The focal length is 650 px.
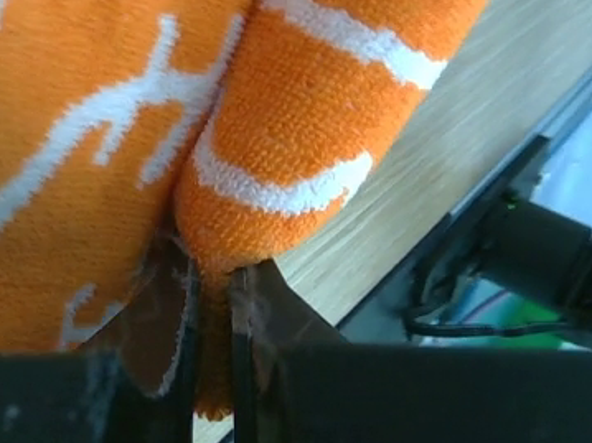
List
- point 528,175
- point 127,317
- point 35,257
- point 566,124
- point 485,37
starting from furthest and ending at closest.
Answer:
point 566,124 → point 528,175 → point 485,37 → point 35,257 → point 127,317

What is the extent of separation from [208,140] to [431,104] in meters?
0.198

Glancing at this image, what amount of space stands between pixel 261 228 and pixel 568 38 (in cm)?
43.0

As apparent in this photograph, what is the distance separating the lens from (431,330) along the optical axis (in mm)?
424

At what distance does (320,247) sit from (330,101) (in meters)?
0.156

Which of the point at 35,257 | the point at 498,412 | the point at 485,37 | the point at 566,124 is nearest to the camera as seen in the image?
the point at 498,412

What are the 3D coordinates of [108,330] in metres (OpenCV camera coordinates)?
(-0.025, 0.015, 0.087)

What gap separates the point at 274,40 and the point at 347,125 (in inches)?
0.84

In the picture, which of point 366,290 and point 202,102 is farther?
point 366,290

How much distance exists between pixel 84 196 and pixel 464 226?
336mm

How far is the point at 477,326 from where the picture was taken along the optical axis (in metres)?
0.434

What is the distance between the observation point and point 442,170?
36.1cm

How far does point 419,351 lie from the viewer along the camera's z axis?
0.036 metres

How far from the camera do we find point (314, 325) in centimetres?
9.2

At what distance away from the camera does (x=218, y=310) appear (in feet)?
0.387

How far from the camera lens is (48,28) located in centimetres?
9.3

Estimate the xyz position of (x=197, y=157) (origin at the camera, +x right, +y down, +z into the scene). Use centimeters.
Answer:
(-1.9, -1.3, 12.5)

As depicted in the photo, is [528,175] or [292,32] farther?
[528,175]

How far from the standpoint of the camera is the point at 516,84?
1.344 ft

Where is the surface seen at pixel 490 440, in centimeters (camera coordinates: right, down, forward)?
(0.9, 1.1, 3.4)

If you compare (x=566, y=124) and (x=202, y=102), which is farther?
(x=566, y=124)

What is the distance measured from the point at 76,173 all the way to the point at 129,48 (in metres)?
0.024

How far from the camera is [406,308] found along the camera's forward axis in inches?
16.05
